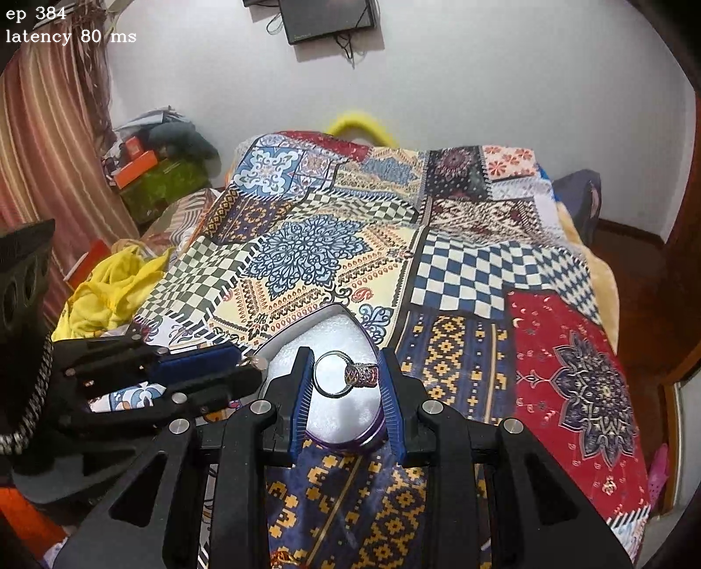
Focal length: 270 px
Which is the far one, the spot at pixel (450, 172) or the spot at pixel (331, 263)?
spot at pixel (450, 172)
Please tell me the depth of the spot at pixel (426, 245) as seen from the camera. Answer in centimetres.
25.9
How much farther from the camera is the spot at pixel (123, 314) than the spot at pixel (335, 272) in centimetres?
19.3
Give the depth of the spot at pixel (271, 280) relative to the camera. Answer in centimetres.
26.7
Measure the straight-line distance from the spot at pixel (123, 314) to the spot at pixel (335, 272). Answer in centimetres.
50.5
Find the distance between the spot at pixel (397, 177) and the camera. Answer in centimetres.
54.7
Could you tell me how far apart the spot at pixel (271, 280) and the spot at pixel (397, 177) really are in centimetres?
41.4
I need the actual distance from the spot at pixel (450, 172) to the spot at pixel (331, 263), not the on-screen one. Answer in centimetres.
42.8
